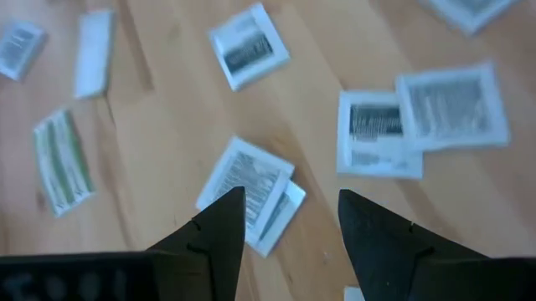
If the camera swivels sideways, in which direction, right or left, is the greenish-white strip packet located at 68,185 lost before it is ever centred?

right

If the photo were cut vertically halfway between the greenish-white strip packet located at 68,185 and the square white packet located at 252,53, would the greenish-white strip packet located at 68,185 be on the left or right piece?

left

